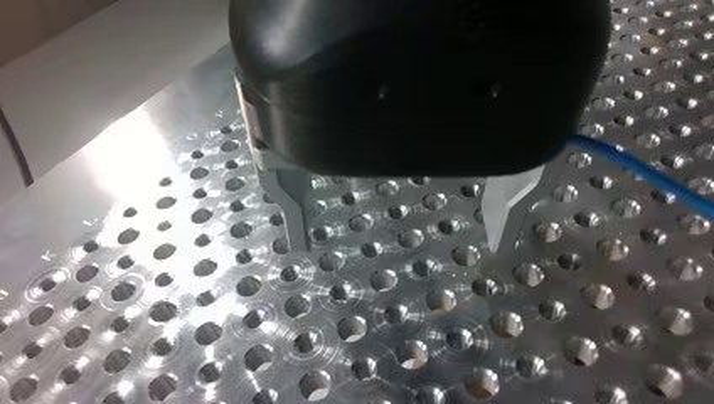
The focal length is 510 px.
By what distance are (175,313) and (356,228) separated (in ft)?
0.220

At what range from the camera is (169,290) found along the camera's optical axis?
175mm

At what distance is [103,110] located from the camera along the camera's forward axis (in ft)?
5.596

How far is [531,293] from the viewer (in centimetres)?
15.4

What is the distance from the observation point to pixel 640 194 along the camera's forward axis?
0.176m

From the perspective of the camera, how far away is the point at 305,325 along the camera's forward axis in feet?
0.517

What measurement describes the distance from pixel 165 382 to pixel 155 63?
6.645 feet

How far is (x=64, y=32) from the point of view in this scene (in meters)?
2.272

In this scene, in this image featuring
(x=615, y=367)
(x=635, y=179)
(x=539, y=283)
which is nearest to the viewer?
(x=615, y=367)

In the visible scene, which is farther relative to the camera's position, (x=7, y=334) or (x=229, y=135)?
(x=229, y=135)

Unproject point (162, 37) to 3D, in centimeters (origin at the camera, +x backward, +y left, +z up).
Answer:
(-209.2, 81.5, 73.3)

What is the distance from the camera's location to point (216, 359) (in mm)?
153

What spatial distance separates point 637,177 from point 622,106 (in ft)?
0.140

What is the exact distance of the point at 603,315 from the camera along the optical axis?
14.5 centimetres

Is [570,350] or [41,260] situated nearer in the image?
[570,350]

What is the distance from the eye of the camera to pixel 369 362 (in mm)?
145

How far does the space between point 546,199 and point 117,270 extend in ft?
0.511

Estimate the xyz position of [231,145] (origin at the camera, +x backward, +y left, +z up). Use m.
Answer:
(-0.235, 0.060, 0.033)

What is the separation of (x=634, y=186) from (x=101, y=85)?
2.009 meters

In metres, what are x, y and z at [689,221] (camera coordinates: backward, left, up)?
(-0.164, -0.105, -0.001)

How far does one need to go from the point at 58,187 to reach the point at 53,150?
61.29 inches

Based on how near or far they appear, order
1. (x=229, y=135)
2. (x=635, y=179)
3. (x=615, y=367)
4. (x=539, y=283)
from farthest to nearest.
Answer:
(x=229, y=135), (x=635, y=179), (x=539, y=283), (x=615, y=367)

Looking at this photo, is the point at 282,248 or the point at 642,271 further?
the point at 282,248
